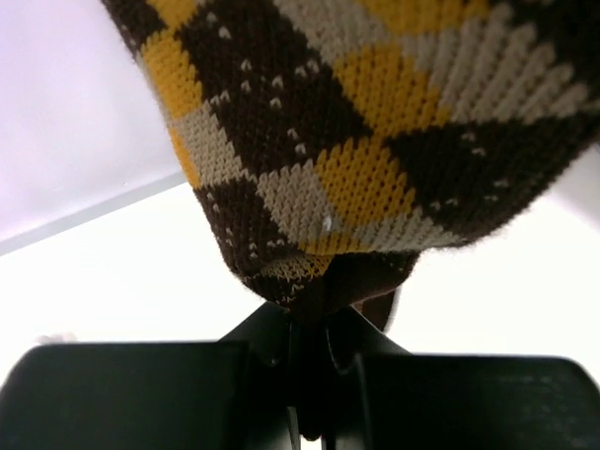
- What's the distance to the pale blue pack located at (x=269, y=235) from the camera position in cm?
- This photo doesn't show any pale blue pack.
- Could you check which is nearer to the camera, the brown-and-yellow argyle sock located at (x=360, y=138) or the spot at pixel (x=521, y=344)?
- Going with the brown-and-yellow argyle sock located at (x=360, y=138).
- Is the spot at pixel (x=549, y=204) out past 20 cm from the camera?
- Yes.
